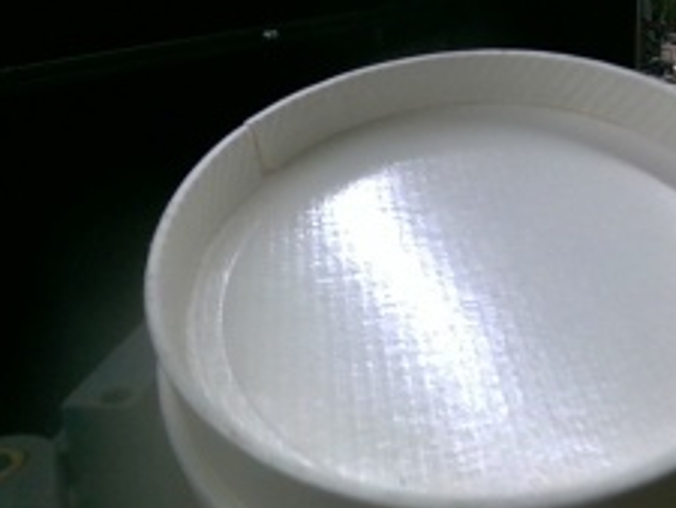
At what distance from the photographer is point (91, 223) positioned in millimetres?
1117

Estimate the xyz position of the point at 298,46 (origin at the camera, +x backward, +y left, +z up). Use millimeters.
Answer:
(-1293, 71, 400)

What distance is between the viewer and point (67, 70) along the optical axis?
1083 mm

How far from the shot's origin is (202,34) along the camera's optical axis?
1200 mm

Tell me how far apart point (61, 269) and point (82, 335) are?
115 mm

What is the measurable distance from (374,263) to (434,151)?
0.069 feet

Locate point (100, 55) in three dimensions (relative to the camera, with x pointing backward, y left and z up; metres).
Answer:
(-1.109, 0.377, 0.318)

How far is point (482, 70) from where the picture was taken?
9.5 cm

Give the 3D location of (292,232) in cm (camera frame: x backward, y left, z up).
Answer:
(-8.5, 0.5, 0.3)

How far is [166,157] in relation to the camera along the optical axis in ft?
3.858

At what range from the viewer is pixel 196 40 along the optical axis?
118.4 cm

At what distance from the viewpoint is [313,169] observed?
0.092 meters

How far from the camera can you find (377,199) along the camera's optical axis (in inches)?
3.39

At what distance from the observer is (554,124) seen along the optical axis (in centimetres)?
9.0
